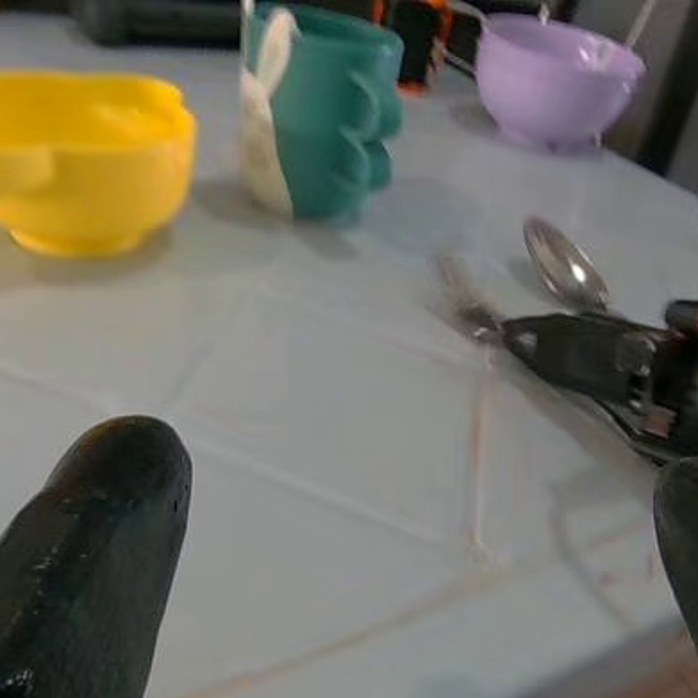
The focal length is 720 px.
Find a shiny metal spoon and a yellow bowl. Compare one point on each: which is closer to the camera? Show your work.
Shiny metal spoon: pixel (570, 275), depth ≈ 37.7 cm
Yellow bowl: pixel (77, 161), depth ≈ 27.3 cm
Depths: 27.3 < 37.7
Closer: yellow bowl
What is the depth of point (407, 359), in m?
0.304
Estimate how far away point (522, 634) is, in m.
0.202
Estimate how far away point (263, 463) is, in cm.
23.7
